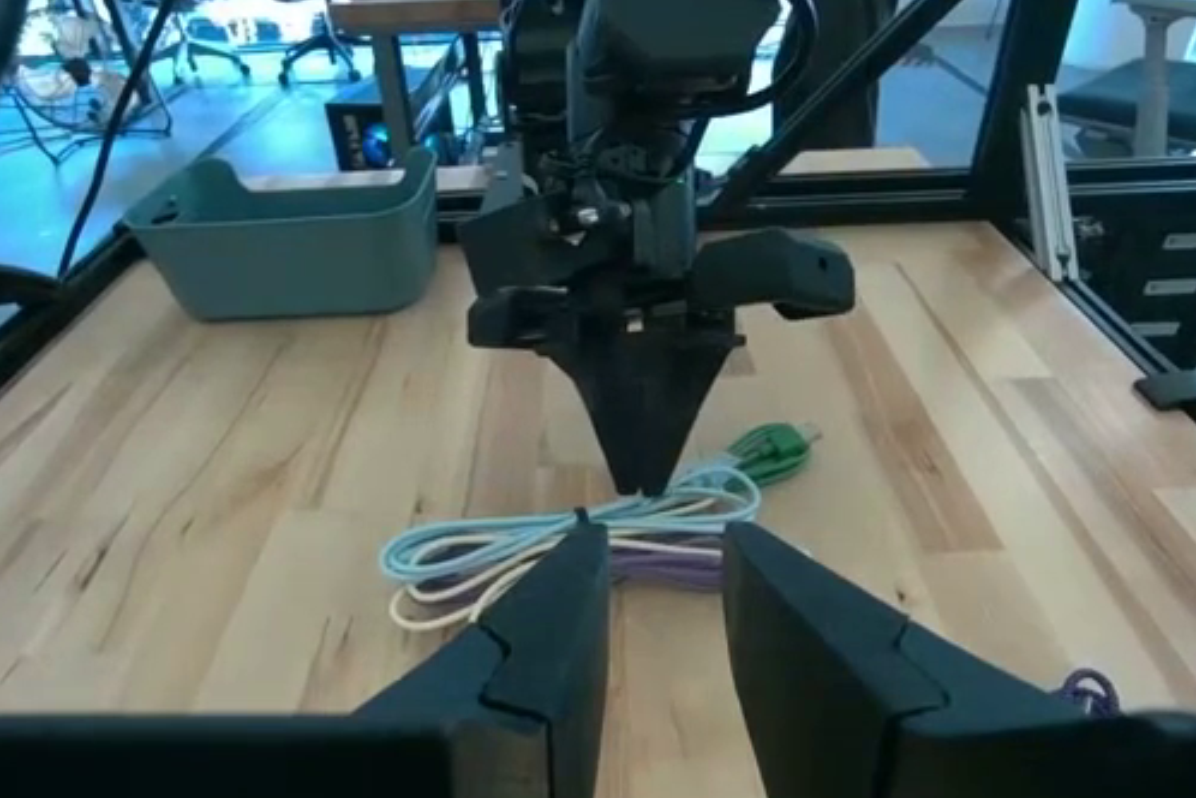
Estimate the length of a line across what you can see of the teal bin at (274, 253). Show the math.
Real size ≈ 20.3 cm
Edges: (141, 244), (436, 228)
Apparent size = sqrt((436 - 141)^2 + (244 - 228)^2) = 295 px
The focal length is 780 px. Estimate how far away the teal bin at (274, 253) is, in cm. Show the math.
Distance from the camera = focal length * real size / apparent size = 780 * 20.3 / 295 = 53.7 cm
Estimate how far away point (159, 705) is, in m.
0.319
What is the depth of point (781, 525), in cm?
38.6
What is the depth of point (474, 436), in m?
0.456
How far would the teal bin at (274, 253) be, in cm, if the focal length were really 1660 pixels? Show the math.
Distance from the camera = focal length * real size / apparent size = 1660 * 20.3 / 295 = 114.2 cm
